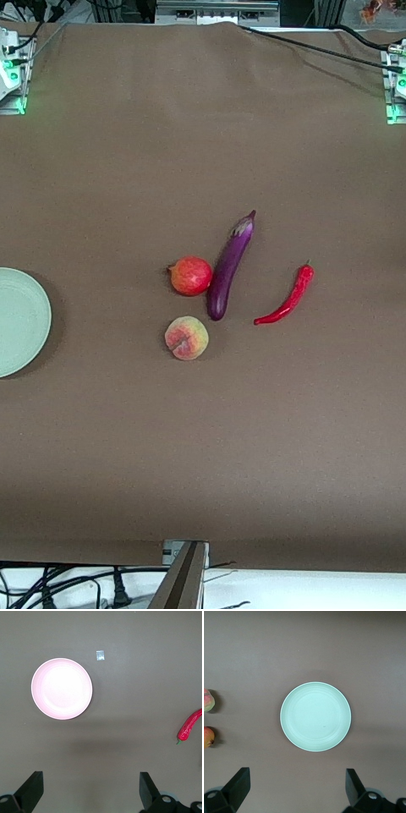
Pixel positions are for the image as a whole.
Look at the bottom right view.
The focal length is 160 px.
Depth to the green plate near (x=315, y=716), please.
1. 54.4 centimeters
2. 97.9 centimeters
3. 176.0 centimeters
1. 54.4 centimeters
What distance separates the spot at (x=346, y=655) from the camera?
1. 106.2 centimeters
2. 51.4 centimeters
2. 51.4 centimeters
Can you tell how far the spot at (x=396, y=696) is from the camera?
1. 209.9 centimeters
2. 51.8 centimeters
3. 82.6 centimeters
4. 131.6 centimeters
2. 51.8 centimeters
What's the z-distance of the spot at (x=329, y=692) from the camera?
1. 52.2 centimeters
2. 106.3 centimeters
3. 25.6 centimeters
1. 52.2 centimeters
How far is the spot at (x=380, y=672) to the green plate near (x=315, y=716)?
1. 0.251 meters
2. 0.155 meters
1. 0.251 meters
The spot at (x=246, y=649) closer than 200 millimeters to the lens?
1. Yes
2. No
2. No
